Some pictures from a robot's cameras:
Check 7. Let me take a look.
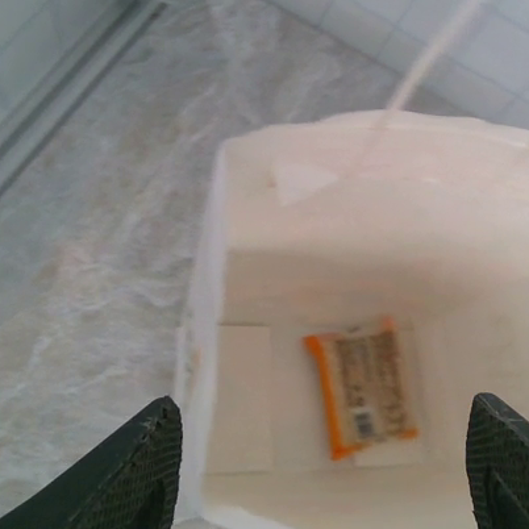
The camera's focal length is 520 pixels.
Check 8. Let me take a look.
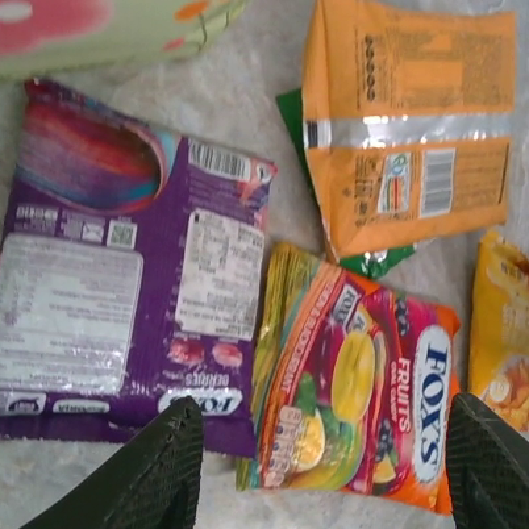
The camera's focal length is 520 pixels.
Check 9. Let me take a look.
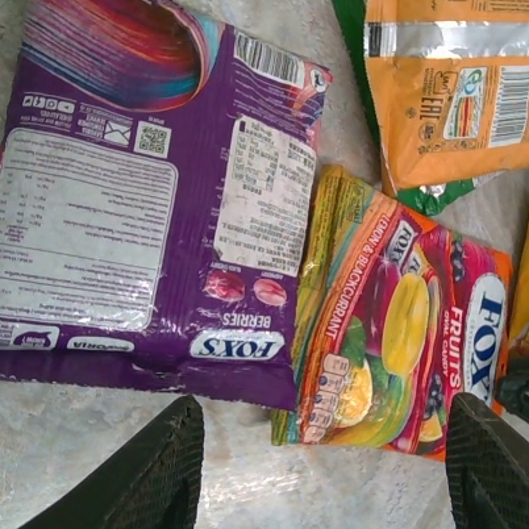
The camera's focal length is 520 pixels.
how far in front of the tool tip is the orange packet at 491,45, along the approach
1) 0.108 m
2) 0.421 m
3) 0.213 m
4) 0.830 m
3
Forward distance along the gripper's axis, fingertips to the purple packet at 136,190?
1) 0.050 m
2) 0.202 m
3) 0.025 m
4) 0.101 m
4
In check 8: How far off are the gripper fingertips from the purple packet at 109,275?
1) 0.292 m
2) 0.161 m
2
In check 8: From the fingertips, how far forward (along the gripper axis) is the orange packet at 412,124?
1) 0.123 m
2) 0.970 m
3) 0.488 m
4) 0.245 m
4
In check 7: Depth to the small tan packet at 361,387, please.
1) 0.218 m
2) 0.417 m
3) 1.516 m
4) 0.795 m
2
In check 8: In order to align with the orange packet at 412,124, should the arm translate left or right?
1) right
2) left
1
